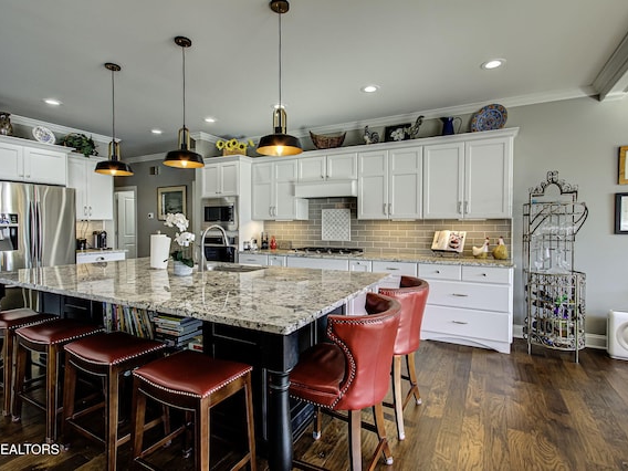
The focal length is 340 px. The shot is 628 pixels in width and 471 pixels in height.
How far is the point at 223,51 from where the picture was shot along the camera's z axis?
2.82 m

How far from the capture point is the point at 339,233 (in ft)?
16.0

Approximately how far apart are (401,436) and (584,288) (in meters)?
2.60

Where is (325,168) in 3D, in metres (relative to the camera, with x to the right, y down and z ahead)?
(0.16, -0.91, 4.65)

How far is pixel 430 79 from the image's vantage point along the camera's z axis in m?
3.35

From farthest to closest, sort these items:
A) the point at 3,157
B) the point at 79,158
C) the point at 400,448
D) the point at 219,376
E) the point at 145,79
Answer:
the point at 79,158 > the point at 3,157 > the point at 145,79 > the point at 400,448 > the point at 219,376

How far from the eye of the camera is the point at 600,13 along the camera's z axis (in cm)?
232

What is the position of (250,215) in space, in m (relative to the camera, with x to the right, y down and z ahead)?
(-0.98, -0.31, 5.23)

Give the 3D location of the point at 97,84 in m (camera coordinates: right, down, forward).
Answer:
(-2.21, -1.54, 3.49)

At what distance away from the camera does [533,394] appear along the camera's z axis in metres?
2.60

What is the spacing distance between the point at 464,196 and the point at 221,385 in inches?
135

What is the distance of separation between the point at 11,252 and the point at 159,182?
8.63 ft

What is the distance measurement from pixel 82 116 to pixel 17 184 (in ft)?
3.88

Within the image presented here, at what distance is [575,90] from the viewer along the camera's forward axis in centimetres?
359

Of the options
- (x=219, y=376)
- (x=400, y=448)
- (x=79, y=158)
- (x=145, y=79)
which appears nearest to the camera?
(x=219, y=376)

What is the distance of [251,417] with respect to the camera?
5.18 feet

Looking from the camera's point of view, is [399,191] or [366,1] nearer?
[366,1]

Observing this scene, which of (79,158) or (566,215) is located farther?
(79,158)

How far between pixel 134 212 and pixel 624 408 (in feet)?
23.7

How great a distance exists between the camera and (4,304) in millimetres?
3992

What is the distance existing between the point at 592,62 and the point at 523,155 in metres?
1.06

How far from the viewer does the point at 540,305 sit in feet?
11.3

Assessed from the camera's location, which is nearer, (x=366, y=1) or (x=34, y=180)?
(x=366, y=1)
